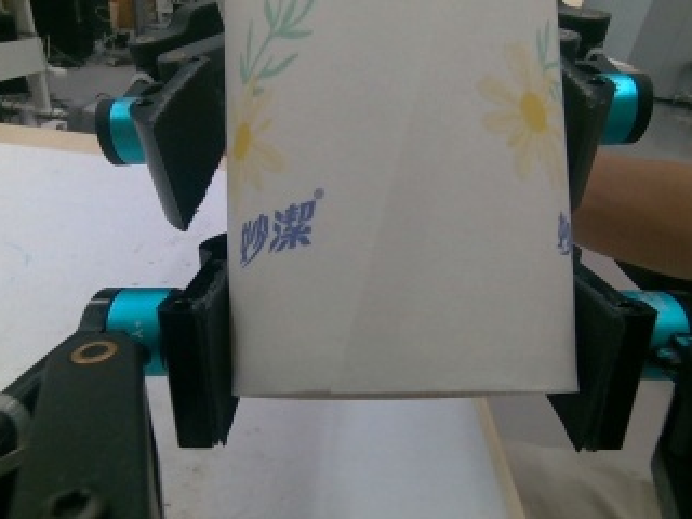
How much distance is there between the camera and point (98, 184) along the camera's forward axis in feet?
1.474

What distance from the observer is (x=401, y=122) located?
61mm

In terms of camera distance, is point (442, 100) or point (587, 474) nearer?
point (442, 100)

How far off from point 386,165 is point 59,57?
12.704 feet

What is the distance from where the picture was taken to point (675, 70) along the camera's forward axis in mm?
4229

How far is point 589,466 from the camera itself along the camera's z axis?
403mm

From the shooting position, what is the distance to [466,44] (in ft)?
0.205

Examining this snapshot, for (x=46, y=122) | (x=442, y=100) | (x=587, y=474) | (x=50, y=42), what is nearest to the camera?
(x=442, y=100)

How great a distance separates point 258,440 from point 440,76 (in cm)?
21.2

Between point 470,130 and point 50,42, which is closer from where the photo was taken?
point 470,130

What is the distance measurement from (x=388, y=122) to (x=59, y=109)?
9.204 ft

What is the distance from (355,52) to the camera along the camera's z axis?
0.062 metres

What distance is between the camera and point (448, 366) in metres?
0.063

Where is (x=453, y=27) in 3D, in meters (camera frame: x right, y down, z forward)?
(0.014, -0.031, 0.062)

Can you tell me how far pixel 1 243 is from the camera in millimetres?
343

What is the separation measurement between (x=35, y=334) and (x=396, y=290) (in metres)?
0.283

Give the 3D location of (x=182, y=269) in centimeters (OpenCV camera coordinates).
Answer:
(-12.1, 0.7, 34.8)

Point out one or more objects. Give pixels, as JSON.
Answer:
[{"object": "cup", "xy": [403, 206]}]
